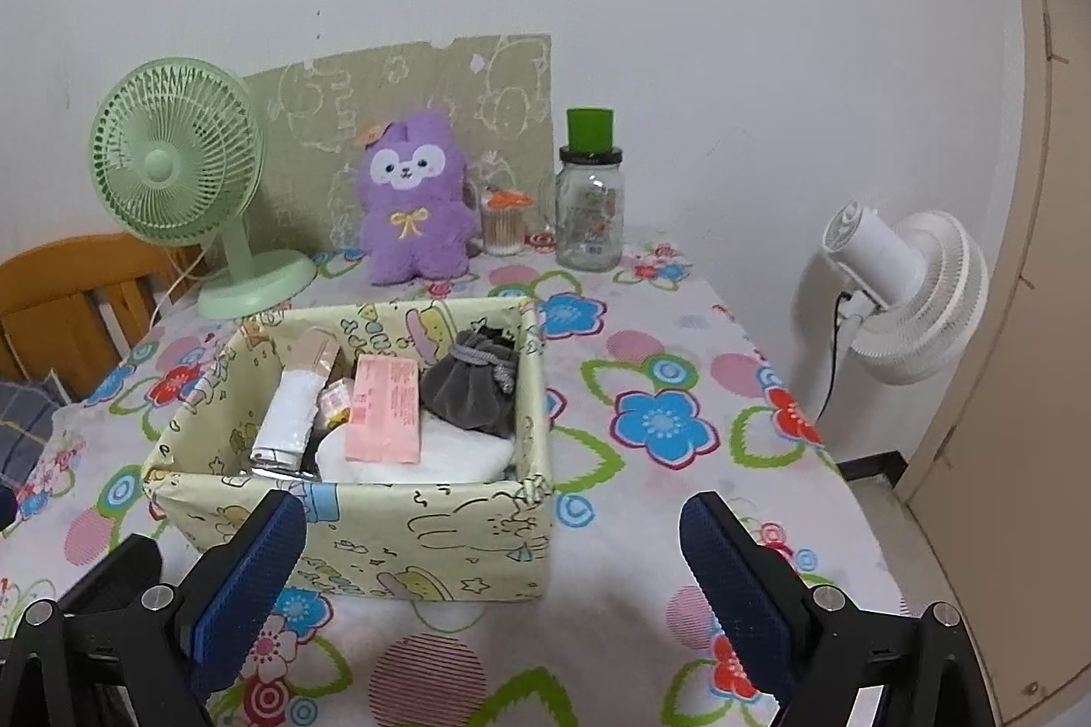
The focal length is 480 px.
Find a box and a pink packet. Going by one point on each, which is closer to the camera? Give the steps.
Box: pixel (463, 540), depth ~ 18.8 cm
Pink packet: pixel (380, 431), depth ~ 24.6 cm
Depths: 18.8 < 24.6
Closer to the camera: box
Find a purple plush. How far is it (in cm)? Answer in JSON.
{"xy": [419, 224], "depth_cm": 51.9}
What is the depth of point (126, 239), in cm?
59.4
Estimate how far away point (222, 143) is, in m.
0.39
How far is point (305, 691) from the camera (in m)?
0.19
